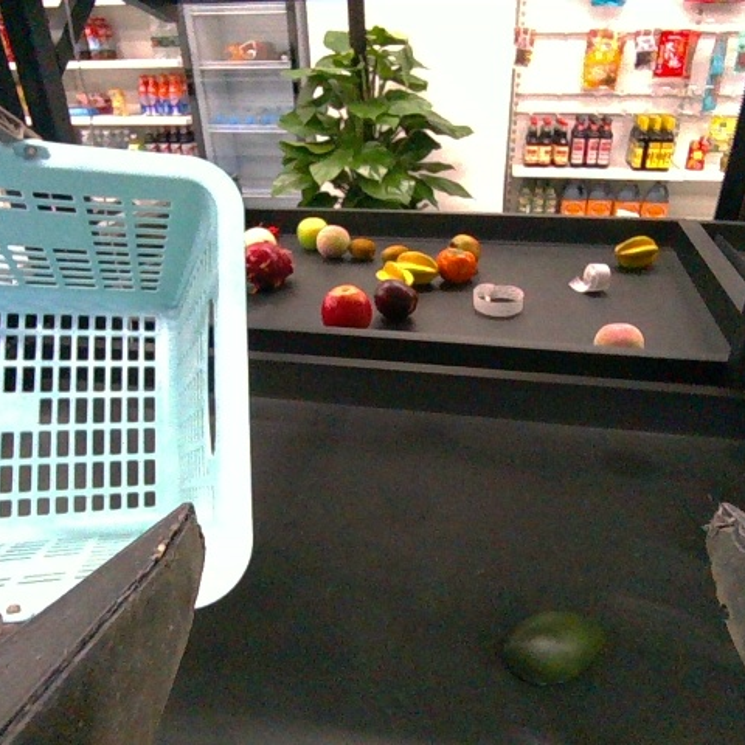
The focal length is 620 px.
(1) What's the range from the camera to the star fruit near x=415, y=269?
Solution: approximately 131.1 cm
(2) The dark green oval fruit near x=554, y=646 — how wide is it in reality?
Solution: approximately 7.5 cm
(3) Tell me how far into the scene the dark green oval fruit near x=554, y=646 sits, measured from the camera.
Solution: approximately 53.0 cm
